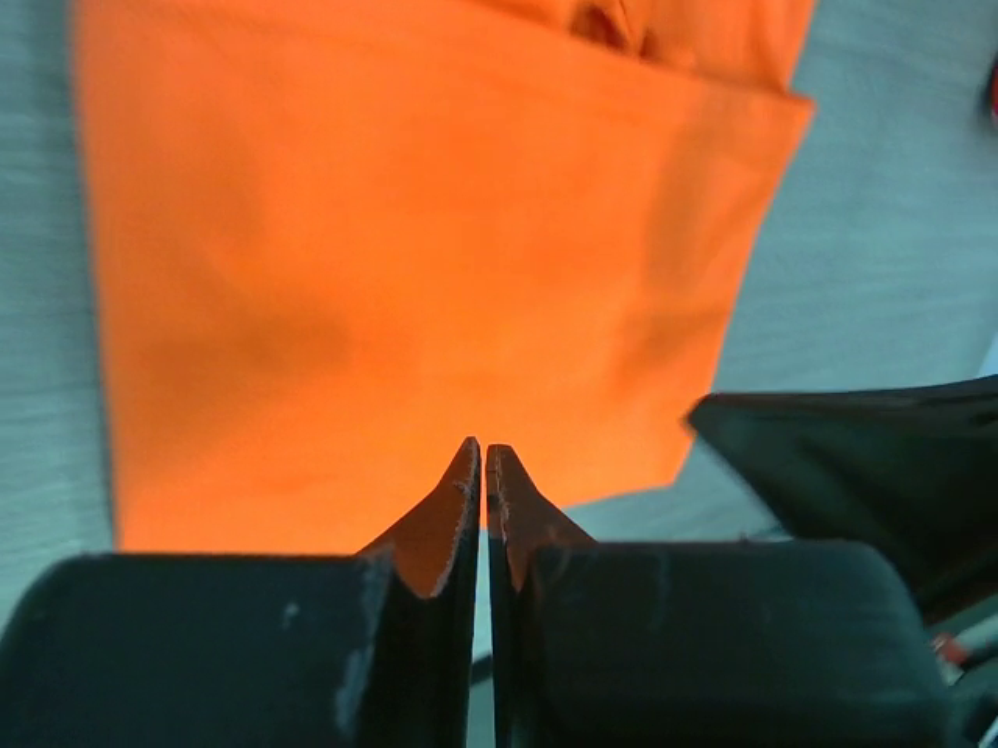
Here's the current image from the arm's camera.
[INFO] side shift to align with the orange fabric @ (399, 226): 2.5 cm to the left
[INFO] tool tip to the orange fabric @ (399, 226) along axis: 6.5 cm
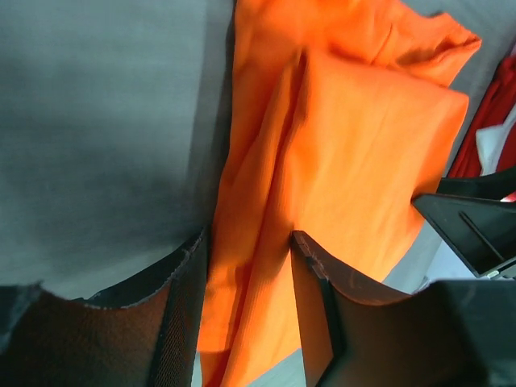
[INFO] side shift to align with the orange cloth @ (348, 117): 4.9 cm to the right
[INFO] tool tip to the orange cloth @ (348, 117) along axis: 5.0 cm
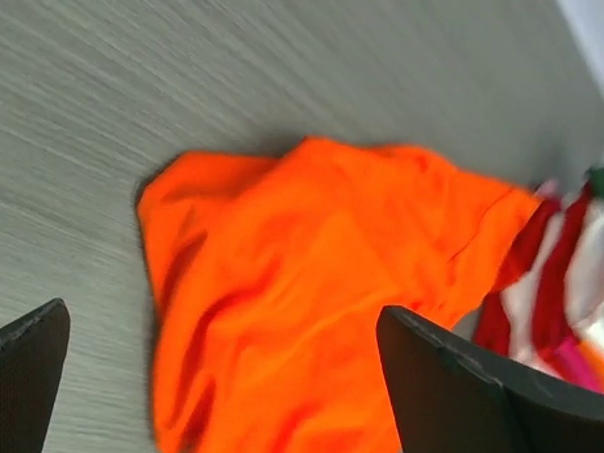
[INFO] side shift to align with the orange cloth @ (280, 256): 3.2 cm to the right
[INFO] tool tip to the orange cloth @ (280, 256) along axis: 14.0 cm
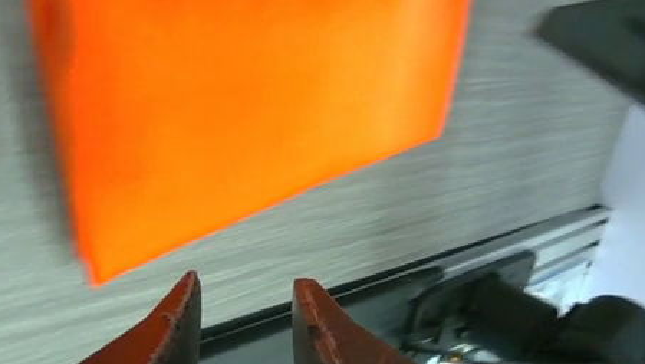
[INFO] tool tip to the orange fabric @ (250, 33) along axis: 12.2 cm
